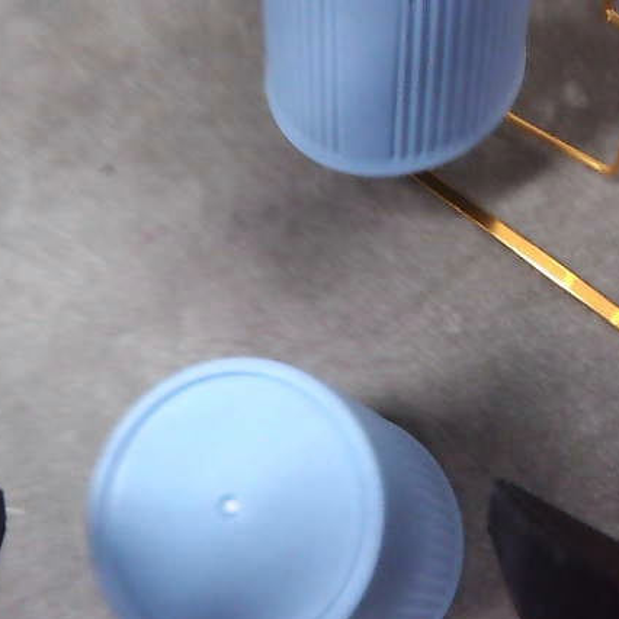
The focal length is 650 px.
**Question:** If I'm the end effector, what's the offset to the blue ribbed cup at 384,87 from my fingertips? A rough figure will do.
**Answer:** I can touch the blue ribbed cup at 384,87 with my fingertips by moving 4 cm to the right, 7 cm up and 8 cm forward.

